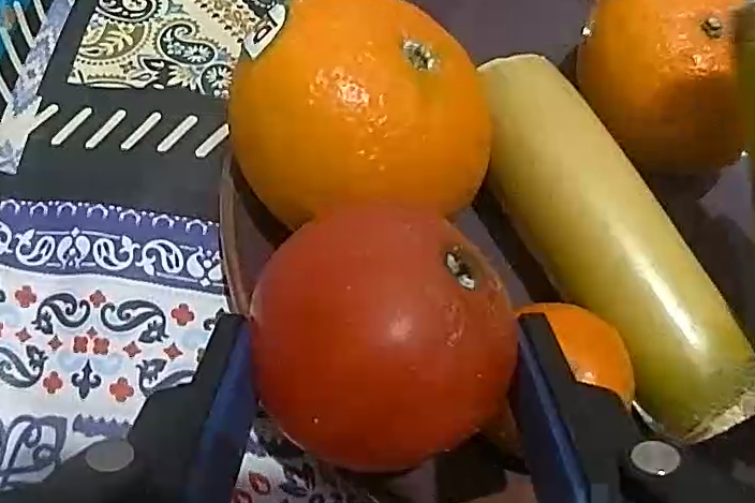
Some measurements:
<question>Please work out how wide the red tomato @ (x=382, y=321) is.</question>
<answer>4.5 centimeters</answer>
<question>Can you tell how far the red tomato @ (x=382, y=321) is from the camera?</question>
<answer>9.7 centimeters</answer>
